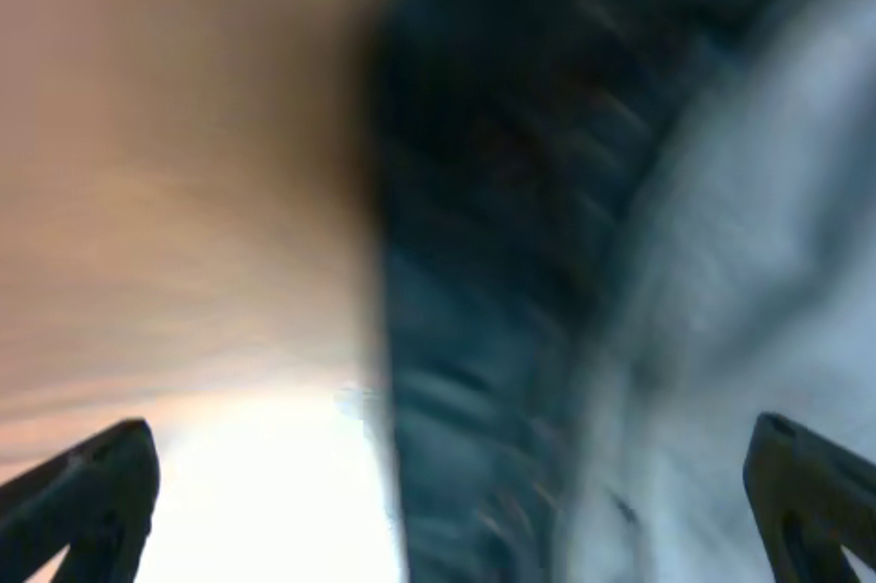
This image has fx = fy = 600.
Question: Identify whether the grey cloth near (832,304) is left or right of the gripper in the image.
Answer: right

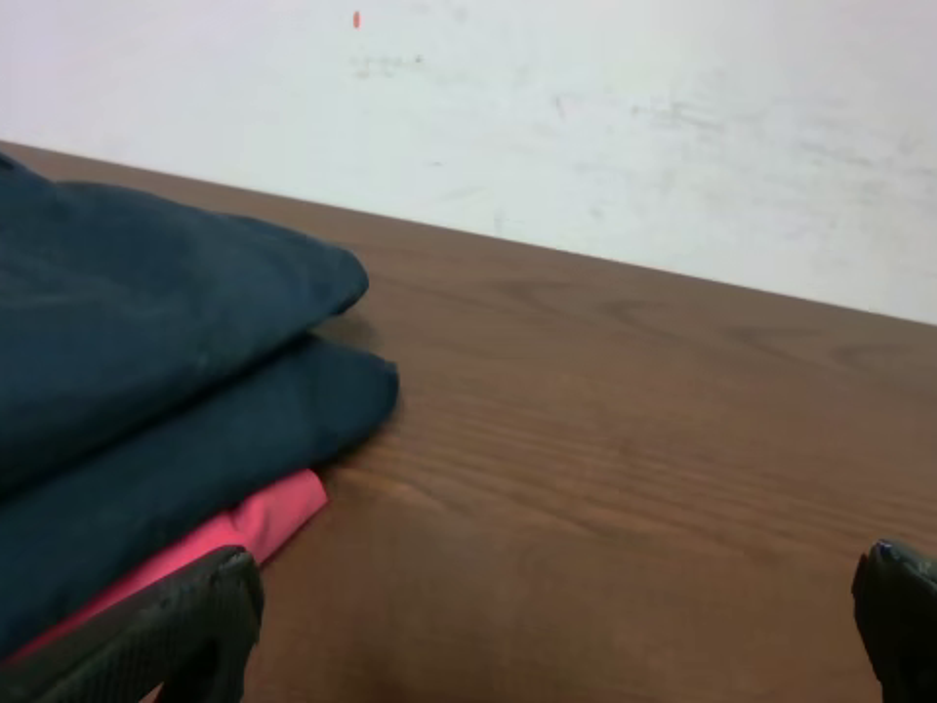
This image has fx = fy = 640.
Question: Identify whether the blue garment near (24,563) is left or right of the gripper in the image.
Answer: left

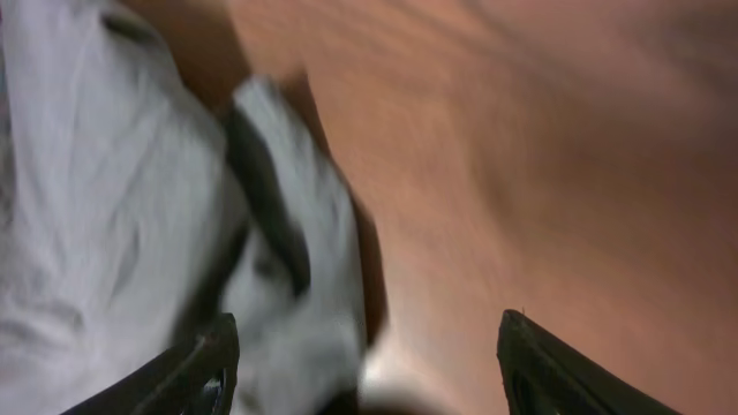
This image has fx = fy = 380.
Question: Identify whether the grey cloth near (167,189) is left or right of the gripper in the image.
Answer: left

